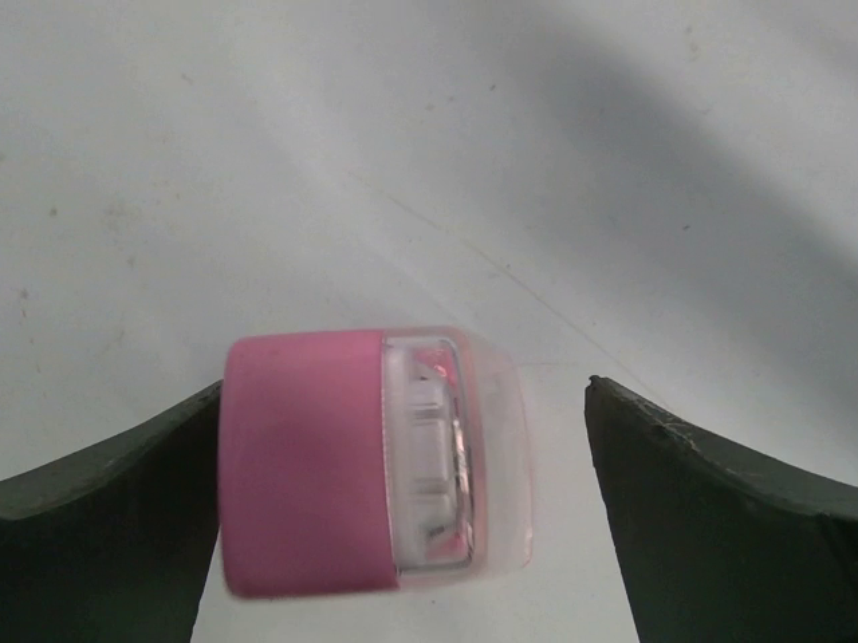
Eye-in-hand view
How far would my fingertips travel in a straight line to get to the metronome at pixel 372,464? A rough figure will do. Don't use digits.
Answer:
seven centimetres
